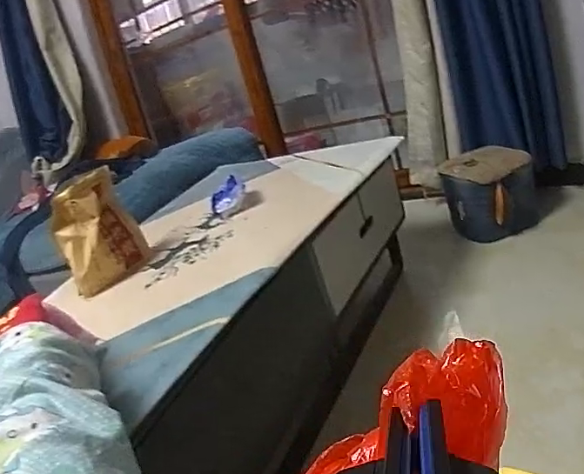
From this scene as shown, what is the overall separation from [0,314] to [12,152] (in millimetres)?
1289

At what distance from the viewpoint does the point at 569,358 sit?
1058mm

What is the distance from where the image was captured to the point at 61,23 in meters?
2.605

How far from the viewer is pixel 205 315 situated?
2.886 ft

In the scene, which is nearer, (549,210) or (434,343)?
(434,343)

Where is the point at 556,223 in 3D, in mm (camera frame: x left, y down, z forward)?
(-874, -58, 1636)

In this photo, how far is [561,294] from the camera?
128.2 centimetres

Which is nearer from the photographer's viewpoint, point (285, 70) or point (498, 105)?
point (498, 105)

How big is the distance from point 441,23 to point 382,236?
829mm

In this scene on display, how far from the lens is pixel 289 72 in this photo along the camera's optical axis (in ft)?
8.187

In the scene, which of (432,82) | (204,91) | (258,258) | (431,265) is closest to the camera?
(258,258)

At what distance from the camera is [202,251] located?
45.87 inches

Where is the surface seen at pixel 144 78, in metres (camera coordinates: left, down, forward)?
(0.854, -0.888, 2.857)

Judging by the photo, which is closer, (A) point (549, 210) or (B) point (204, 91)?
(A) point (549, 210)

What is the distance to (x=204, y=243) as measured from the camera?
121.3 centimetres

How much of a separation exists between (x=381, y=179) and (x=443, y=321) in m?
0.435

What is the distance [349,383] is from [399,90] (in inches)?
57.60

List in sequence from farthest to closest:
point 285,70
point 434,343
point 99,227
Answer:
point 285,70
point 434,343
point 99,227

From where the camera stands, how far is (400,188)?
7.089ft

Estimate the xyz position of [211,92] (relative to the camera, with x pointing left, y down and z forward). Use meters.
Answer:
(0.441, -0.753, 2.729)

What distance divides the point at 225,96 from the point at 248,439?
2.125 metres

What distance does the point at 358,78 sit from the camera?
235.5 cm

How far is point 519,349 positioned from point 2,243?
2156 mm
